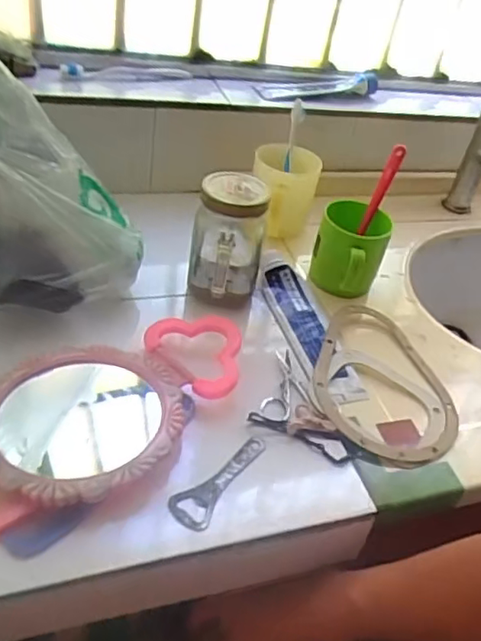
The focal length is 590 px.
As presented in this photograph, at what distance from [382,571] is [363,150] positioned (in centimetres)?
66.6

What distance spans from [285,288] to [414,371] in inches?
6.77

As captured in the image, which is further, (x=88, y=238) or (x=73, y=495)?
(x=88, y=238)

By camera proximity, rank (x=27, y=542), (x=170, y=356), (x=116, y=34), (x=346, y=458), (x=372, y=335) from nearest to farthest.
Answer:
(x=27, y=542) < (x=346, y=458) < (x=170, y=356) < (x=372, y=335) < (x=116, y=34)

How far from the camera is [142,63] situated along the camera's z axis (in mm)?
812

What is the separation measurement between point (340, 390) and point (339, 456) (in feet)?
0.280

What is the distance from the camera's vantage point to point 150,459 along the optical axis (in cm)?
46.4

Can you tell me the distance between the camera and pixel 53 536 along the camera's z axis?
1.400 ft

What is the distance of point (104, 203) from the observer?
620mm

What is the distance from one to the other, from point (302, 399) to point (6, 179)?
1.072 ft

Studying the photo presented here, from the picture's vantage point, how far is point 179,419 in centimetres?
50.2

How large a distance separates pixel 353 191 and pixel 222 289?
40.5 centimetres

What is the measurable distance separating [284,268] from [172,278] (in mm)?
335

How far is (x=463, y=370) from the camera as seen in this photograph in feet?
2.140

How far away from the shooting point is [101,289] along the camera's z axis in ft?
1.972

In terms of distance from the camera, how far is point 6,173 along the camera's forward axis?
490mm

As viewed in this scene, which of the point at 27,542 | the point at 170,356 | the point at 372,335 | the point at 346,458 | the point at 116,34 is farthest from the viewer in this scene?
the point at 116,34

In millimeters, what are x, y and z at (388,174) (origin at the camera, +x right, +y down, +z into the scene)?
(182, -179, 714)

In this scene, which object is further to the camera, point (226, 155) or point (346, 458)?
point (226, 155)

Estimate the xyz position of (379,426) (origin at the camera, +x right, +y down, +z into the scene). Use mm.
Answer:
(134, 102, 565)

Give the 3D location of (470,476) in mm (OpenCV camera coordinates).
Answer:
(211, 143, 539)

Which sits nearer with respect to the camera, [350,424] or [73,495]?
[73,495]

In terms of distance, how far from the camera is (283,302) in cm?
66.5
